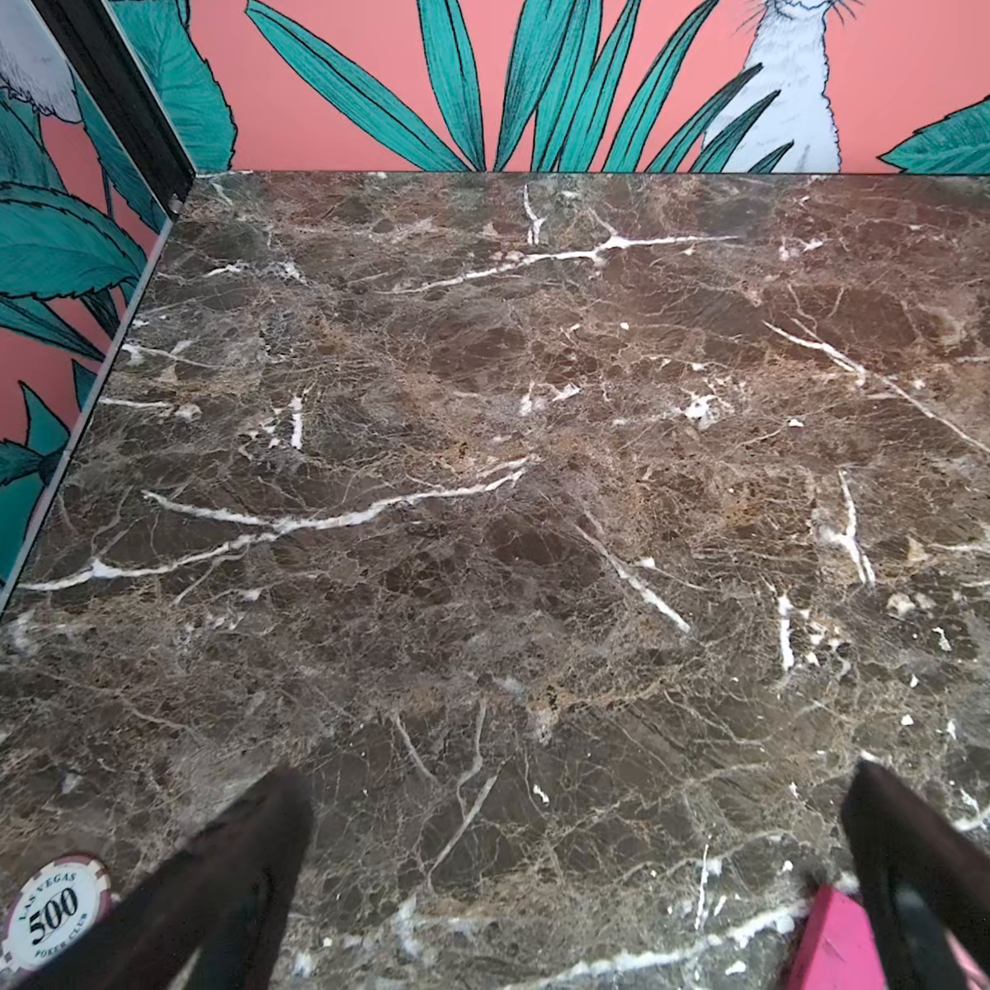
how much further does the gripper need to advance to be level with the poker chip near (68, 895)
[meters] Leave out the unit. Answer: 0.075
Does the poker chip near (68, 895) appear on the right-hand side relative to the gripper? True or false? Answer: False.
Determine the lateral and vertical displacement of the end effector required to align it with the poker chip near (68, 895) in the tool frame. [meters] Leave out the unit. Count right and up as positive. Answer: [-0.217, -0.169]
